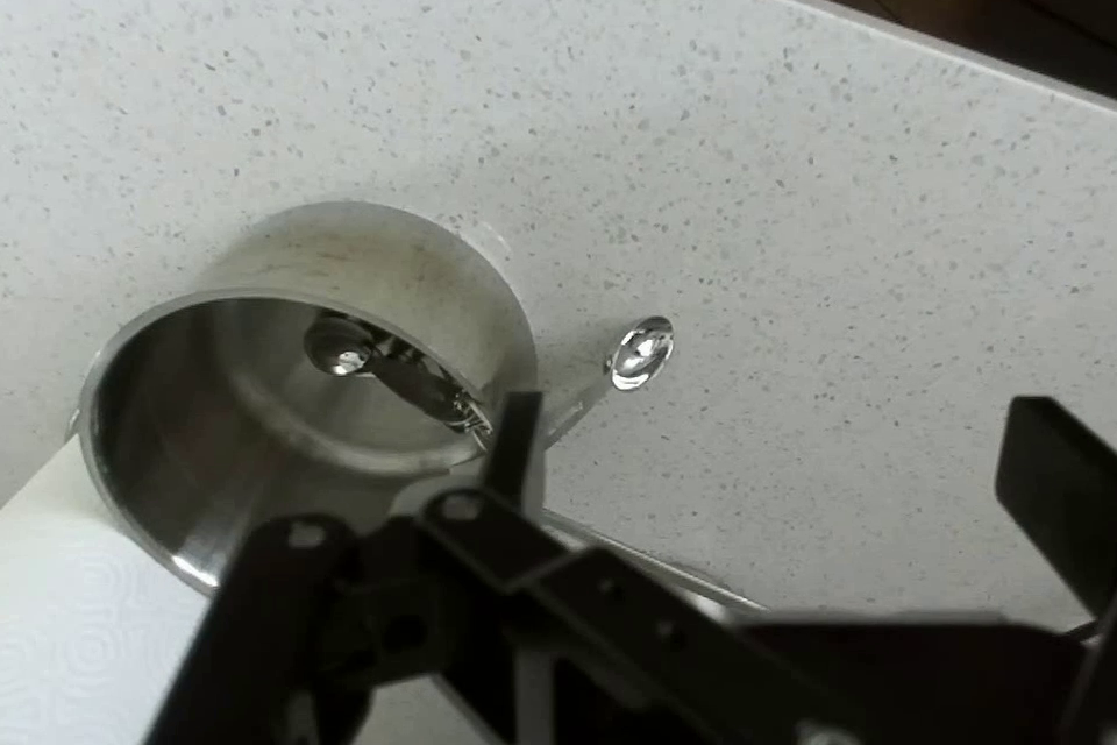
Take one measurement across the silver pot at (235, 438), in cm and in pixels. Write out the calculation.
Actual size ≈ 18.1 cm
Edges: (120, 513), (484, 259)
Size in pixels = sqrt((484 - 120)^2 + (513 - 259)^2) = 444 px
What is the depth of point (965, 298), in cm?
39.2
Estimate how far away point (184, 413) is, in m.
0.389
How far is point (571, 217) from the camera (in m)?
0.381
